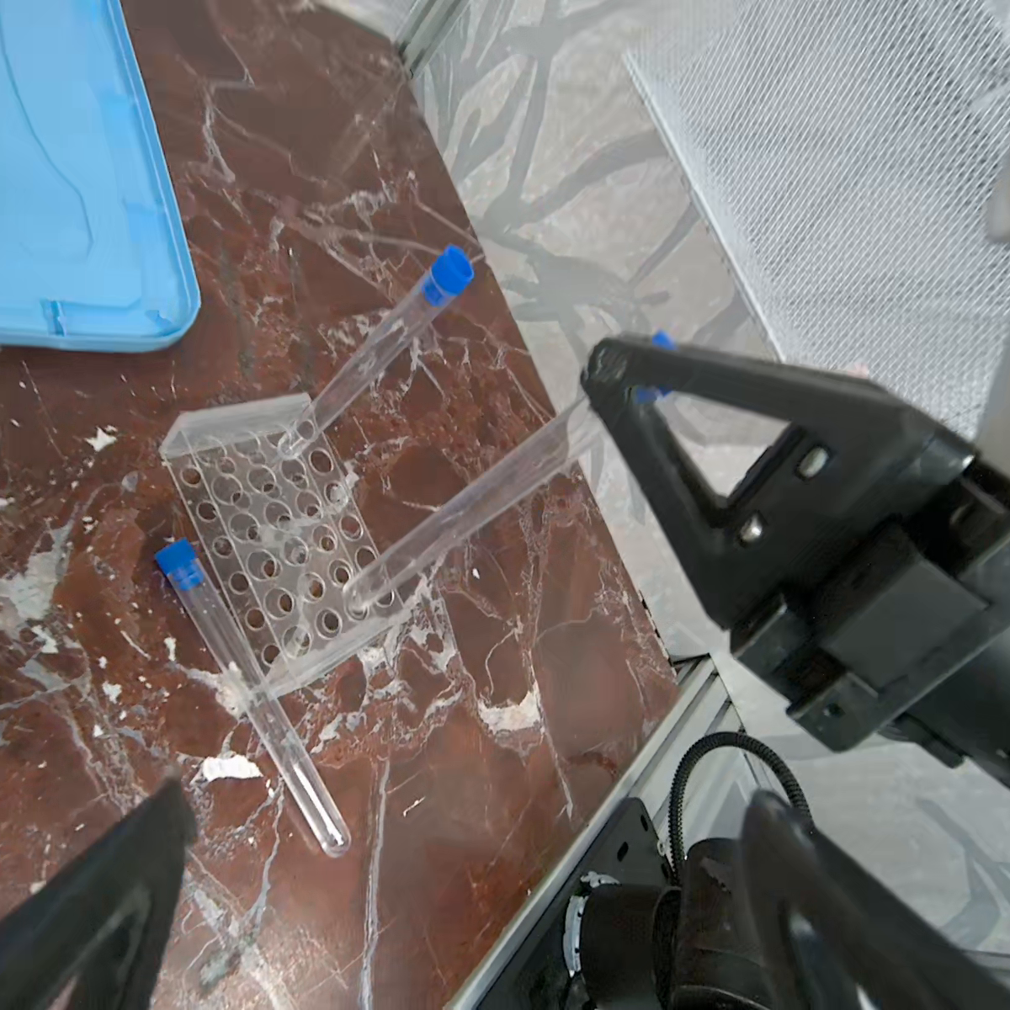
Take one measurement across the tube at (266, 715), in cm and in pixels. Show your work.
Actual span ≈ 16.3 cm
Edge pixels: (170, 545), (344, 852)
Span in the image = sqrt((344 - 170)^2 + (852 - 545)^2) = 353 px
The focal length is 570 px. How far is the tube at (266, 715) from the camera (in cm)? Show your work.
Distance = focal length * actual span / span in the image = 570 * 16.3 / 353 = 26.3 cm
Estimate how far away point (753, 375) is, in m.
0.146
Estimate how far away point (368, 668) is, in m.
0.327
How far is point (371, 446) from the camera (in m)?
0.389
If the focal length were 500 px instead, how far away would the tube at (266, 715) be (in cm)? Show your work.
Distance = focal length * actual span / span in the image = 500 * 16.3 / 353 = 23.1 cm
